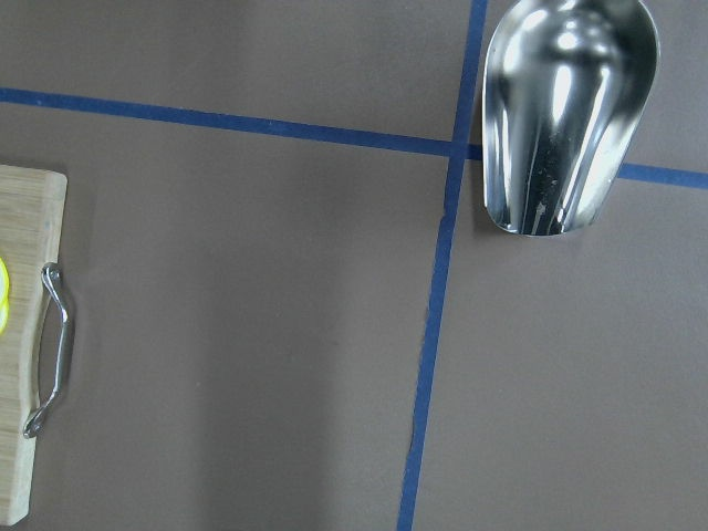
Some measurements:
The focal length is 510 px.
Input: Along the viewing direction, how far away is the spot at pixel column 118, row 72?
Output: 0.346 m
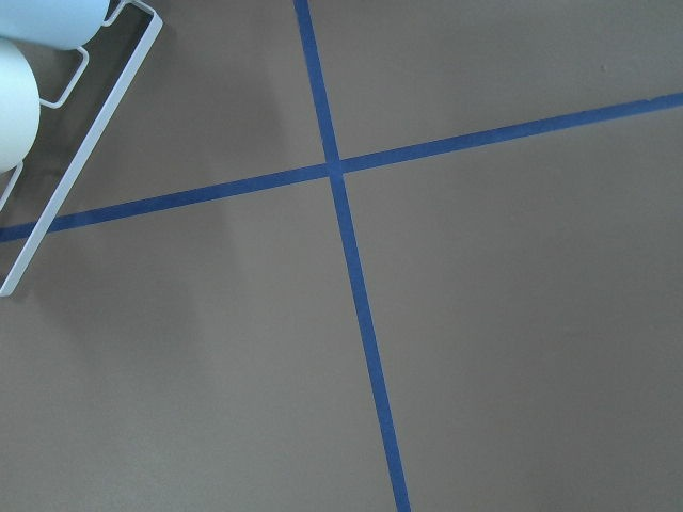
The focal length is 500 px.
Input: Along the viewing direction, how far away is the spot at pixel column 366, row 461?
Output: 0.361 m
